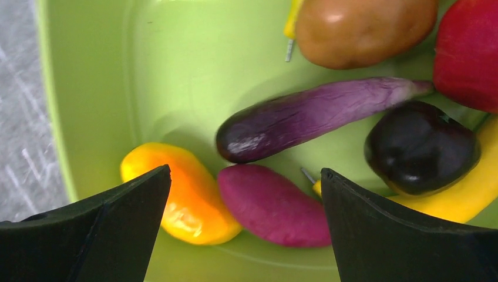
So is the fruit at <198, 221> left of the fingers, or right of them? left
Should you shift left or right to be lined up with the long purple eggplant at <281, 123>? right
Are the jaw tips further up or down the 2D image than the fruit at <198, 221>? up
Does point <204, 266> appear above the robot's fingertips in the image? no
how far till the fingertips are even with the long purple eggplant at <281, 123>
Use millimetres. 48
